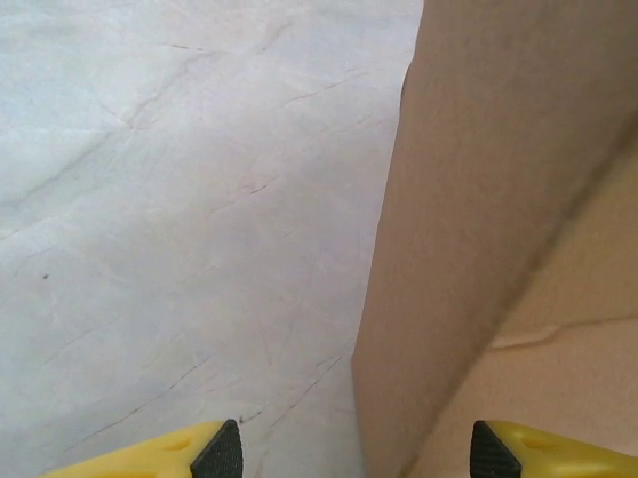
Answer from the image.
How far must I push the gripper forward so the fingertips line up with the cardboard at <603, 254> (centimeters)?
9.0 cm more.

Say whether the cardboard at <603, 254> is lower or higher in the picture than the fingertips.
The cardboard at <603, 254> is higher in the picture.

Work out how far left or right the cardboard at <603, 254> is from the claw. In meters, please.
Approximately 0.096 m right.

